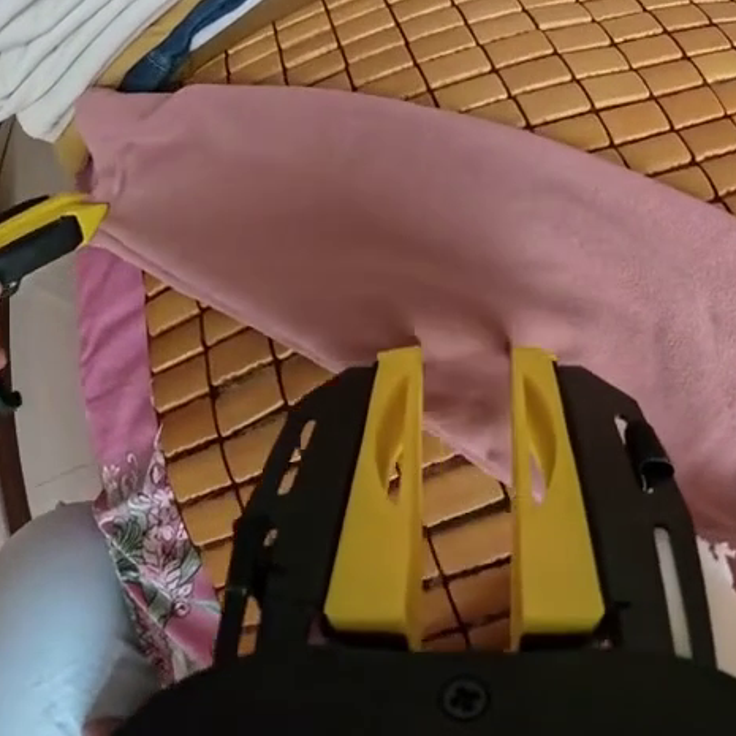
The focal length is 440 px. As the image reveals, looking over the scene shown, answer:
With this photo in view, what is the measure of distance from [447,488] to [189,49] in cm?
32.9

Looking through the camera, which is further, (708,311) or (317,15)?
(317,15)

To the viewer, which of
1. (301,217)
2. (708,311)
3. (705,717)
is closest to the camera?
(705,717)

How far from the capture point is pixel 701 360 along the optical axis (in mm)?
149

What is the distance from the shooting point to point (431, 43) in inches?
8.75

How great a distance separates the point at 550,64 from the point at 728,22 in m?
0.139

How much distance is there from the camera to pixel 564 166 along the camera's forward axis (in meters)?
0.176

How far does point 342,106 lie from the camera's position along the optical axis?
214 millimetres

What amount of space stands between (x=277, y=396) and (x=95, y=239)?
0.176m

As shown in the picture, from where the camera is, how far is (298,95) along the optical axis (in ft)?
0.737

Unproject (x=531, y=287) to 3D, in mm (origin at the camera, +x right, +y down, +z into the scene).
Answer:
(67, -34, 174)

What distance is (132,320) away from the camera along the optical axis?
10.16 inches

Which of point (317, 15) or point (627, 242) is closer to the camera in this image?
point (627, 242)

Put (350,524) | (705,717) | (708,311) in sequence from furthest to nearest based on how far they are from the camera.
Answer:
(708,311) > (350,524) > (705,717)

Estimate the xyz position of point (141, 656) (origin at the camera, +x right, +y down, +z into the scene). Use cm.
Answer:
(-15.7, 18.3, 24.2)

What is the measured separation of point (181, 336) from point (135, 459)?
76 mm

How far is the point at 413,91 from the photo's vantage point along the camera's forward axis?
220 millimetres

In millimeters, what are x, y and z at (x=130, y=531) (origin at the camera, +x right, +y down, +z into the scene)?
(-143, 93, 238)

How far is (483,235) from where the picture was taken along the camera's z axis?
183 mm

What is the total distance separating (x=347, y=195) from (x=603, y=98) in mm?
147

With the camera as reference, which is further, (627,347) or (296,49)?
(296,49)

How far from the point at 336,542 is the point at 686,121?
0.255 meters

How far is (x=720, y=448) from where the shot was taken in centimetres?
14.3
